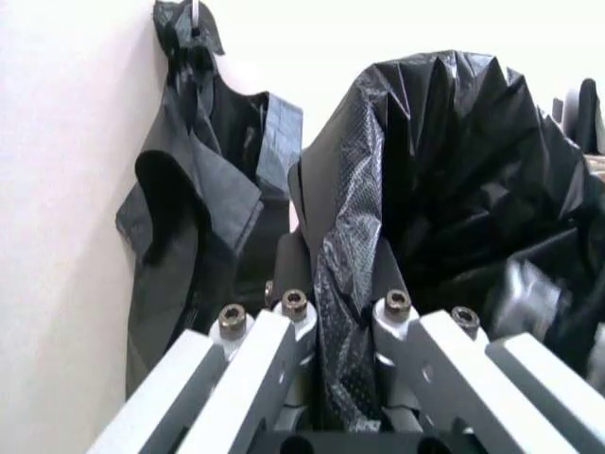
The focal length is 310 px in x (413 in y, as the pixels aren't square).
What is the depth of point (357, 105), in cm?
12.3
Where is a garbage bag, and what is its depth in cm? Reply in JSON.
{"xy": [202, 217], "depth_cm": 31.8}
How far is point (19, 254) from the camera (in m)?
0.31
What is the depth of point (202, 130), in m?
0.36
